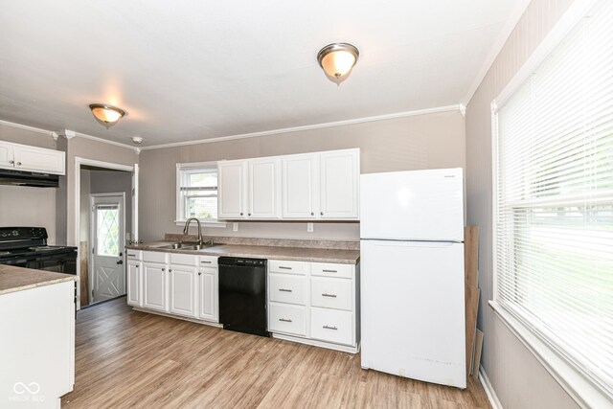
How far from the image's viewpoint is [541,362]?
128cm

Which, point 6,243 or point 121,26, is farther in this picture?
point 6,243

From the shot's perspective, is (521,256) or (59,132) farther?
(59,132)

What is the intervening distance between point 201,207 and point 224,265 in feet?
4.93

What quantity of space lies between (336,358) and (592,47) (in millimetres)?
2701

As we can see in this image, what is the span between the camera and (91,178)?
525 cm

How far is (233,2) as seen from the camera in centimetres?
146

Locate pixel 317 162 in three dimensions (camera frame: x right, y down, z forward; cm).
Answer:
(13, -49, 313)

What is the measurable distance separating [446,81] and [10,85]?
3.86 metres

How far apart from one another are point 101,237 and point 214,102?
13.5 ft

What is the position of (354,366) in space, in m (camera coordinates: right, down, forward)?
(0.44, 1.46, 2.43)

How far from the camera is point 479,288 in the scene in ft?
7.69

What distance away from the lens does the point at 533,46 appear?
4.65 ft

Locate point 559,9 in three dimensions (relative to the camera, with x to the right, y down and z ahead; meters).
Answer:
(1.12, -0.86, 1.19)

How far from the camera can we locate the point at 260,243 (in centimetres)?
374

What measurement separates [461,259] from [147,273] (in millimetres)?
3721

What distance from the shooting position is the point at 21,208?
346 cm

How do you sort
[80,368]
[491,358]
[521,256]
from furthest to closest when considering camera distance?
[80,368] → [491,358] → [521,256]

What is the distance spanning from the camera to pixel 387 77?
2.29 meters

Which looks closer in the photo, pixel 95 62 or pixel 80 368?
pixel 95 62

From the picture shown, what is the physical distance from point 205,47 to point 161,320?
3.29 meters

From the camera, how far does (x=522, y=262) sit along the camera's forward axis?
1623 millimetres

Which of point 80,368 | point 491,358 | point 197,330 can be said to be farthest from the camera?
point 197,330
